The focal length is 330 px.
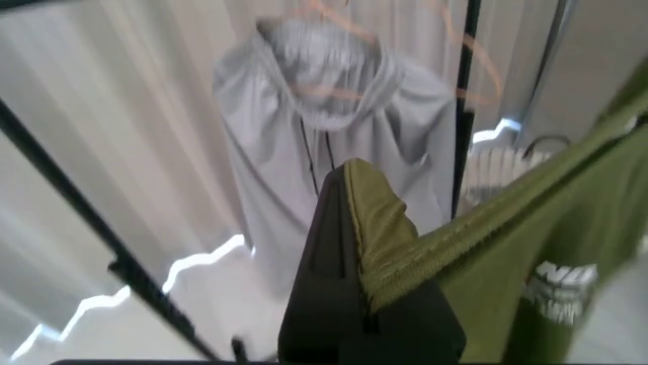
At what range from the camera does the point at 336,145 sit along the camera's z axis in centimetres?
56.5

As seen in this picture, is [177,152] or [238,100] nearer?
[238,100]

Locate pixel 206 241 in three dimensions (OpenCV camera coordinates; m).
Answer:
(-0.496, 0.250, 1.435)

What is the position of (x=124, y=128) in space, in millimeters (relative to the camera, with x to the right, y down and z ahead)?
(-619, -177, 1037)

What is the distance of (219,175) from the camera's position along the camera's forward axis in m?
1.27

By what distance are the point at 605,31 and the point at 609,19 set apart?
41mm

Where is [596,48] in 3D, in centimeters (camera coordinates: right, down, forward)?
(107.9, -53.1, 127.4)

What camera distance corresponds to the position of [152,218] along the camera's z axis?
4.176 ft

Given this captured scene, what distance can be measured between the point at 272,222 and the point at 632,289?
4.063 feet

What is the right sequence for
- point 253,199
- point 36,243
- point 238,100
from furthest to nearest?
1. point 36,243
2. point 253,199
3. point 238,100

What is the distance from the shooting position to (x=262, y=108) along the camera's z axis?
1.884ft

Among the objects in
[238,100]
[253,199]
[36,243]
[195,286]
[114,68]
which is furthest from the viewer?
[195,286]

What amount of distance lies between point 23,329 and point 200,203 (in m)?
0.80

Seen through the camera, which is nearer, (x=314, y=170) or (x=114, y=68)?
(x=314, y=170)

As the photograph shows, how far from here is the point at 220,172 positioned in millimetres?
1264

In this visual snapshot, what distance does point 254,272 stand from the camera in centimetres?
136.7

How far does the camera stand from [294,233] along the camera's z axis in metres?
0.76

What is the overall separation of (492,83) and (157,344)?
181.3 centimetres

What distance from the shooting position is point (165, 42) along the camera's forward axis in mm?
948

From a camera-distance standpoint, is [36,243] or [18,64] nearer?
[18,64]

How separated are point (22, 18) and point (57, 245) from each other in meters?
0.75

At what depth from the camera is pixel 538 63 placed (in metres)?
1.59

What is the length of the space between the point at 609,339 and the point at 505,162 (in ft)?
2.04
